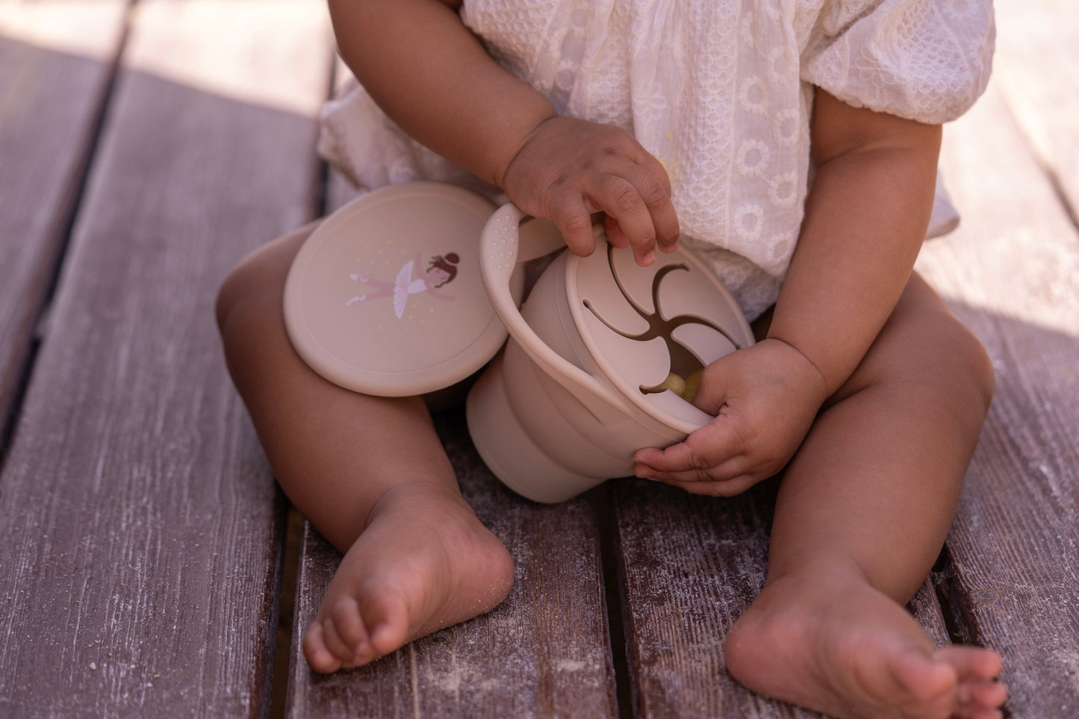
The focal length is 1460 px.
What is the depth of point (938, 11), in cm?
55.4
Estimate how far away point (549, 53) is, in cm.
56.4
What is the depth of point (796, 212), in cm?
56.6
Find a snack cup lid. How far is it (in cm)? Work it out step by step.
Pixel: (396, 290)
Edge pixels: (318, 372), (484, 200)
Size in pixels = sqrt((484 - 318)**2 + (372 - 200)**2) = 239 px
Real size ~ 9.5 cm
Distance from the camera = focal length * real size / size in pixels = 1460 * 9.5 / 239 = 58.0 cm
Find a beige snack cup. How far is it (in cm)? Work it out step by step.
Pixel: (591, 358)
Edge pixels: (499, 478), (679, 249)
Size in pixels = sqrt((679 - 499)**2 + (478 - 249)**2) = 291 px
Real size ~ 10.7 cm
Distance from the camera = focal length * real size / size in pixels = 1460 * 10.7 / 291 = 53.7 cm
